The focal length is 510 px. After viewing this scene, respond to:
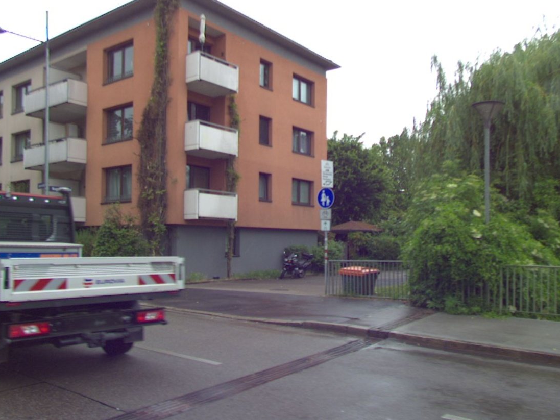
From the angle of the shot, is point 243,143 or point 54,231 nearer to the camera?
point 54,231

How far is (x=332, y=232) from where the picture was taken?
35.6 metres

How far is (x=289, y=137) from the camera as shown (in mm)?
26953

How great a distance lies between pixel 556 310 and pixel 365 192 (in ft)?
98.1

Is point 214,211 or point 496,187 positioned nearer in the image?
point 496,187

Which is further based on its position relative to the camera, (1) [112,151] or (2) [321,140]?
(2) [321,140]

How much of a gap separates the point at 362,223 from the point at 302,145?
545 inches

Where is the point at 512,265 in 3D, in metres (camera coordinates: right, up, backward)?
(4.59, -1.07, -10.06)

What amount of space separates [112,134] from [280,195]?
8599 millimetres

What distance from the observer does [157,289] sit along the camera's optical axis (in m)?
5.18

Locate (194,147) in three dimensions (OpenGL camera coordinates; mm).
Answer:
(-3478, 2465, -20754)

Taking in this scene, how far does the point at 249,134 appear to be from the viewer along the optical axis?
24.4 meters

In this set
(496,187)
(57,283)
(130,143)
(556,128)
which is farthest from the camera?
(130,143)

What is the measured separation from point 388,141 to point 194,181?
5596cm

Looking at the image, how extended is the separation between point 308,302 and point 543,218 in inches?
240

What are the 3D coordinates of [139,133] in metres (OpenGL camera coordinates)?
(-5.98, 3.14, -21.74)

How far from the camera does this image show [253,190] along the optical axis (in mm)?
24501

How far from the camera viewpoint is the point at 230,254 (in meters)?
22.9

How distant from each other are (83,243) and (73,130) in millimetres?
20888

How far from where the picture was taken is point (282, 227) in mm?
26212

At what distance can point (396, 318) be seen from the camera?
33.0ft

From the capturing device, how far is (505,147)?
1341 centimetres

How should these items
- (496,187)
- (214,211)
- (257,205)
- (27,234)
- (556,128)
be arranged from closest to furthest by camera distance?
1. (27,234)
2. (556,128)
3. (496,187)
4. (214,211)
5. (257,205)
